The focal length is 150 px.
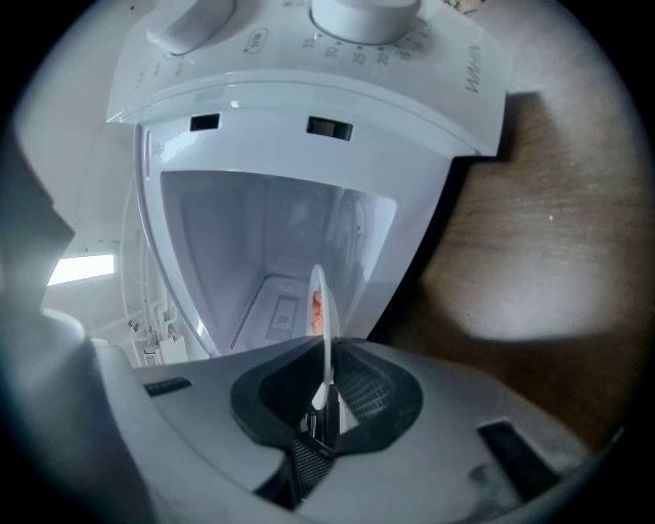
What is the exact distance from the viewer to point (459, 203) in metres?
0.09

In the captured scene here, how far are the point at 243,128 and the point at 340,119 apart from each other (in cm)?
5.5

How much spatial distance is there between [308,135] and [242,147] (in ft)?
0.13

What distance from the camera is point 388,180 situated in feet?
0.27

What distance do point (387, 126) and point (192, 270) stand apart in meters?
0.20

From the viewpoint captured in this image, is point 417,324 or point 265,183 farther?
point 265,183

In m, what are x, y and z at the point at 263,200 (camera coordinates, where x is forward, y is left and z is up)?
(0.311, 0.143, 0.129)

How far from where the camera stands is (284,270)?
418 mm

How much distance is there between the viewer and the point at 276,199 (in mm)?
324

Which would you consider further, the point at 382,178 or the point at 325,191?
the point at 325,191

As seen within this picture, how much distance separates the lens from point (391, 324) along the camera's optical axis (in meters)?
0.15

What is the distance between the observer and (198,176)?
0.351 ft

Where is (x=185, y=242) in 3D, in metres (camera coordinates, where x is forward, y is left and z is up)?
(0.114, 0.134, 0.016)

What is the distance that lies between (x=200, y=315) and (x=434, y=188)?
10.22 inches

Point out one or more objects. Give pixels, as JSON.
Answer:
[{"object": "plate", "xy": [318, 296]}]

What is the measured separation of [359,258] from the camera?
144 mm

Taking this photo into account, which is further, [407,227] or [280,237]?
[280,237]

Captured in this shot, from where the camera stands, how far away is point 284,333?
0.983 feet
